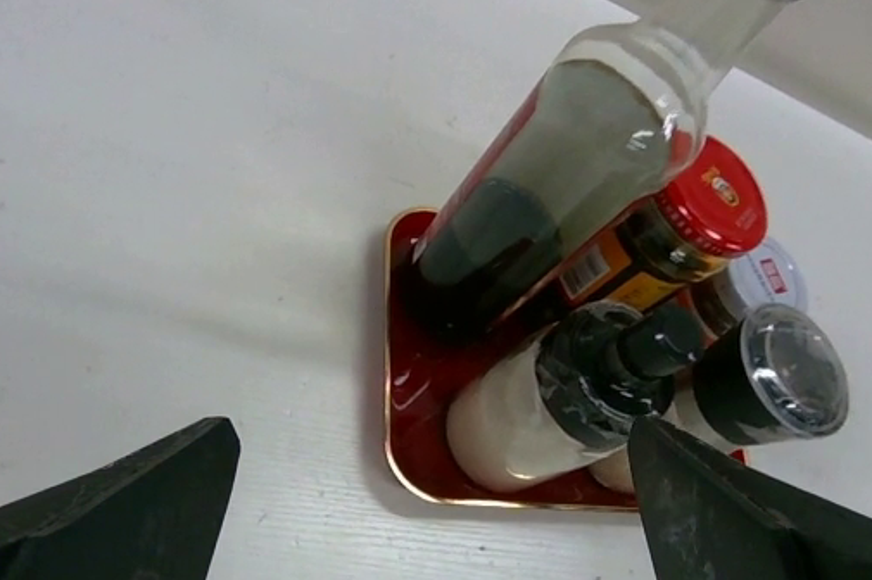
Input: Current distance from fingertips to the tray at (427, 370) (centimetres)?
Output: approx. 21.2 cm
